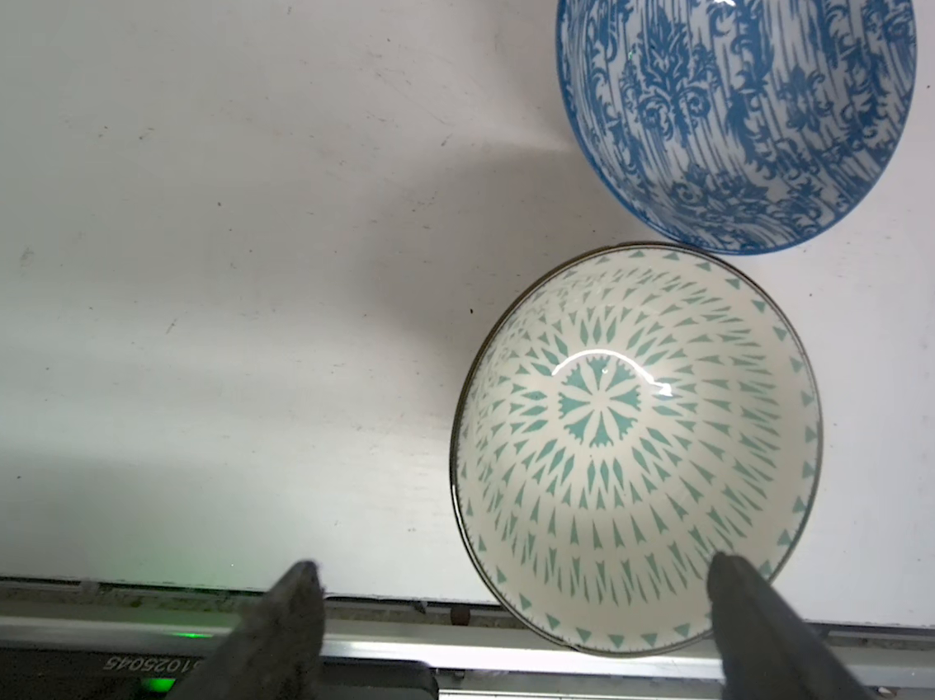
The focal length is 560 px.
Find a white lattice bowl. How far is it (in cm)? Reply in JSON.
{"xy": [635, 443], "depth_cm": 22.1}
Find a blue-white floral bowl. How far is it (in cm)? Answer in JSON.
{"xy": [738, 39], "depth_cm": 21.3}
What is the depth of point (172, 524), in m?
0.202
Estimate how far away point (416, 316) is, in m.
0.212
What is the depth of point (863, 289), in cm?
24.0
